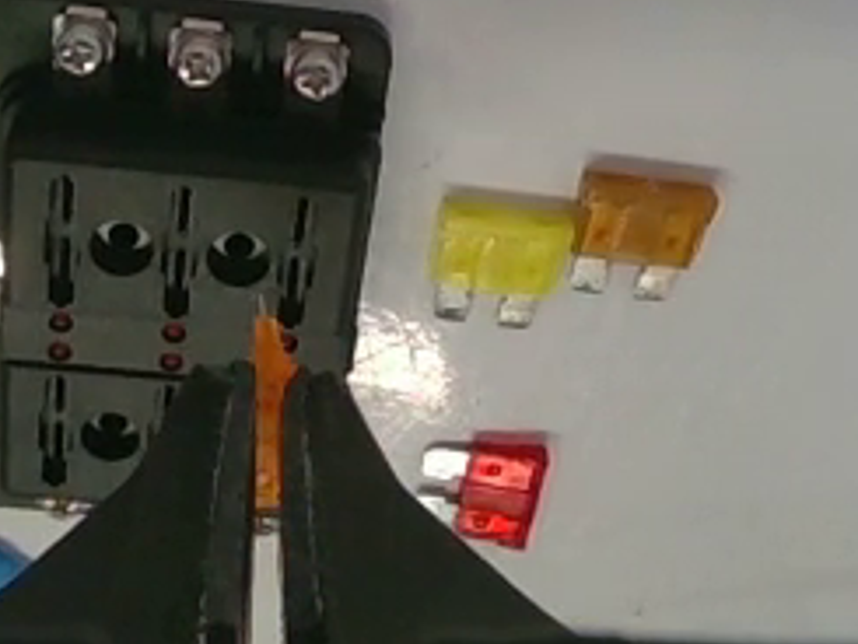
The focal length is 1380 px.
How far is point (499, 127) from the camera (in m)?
0.190
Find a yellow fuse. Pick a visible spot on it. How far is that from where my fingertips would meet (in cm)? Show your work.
Where the fingertips would meet: at (241, 400), depth ≈ 14.9 cm
Yellow fuse: at (499, 243), depth ≈ 19.5 cm
Ahead = object depth − fingertip depth = 19.5 − 14.9 = 4.6 cm
Right of the fingertips ≈ 3.5 cm
Down from the fingertips ≈ -1.7 cm
Distance = √(ahead² + right² + down²) = √(4.6² + 3.5² + (-1.7)²) = 6.0 cm
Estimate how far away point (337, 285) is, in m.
0.179
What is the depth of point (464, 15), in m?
0.182
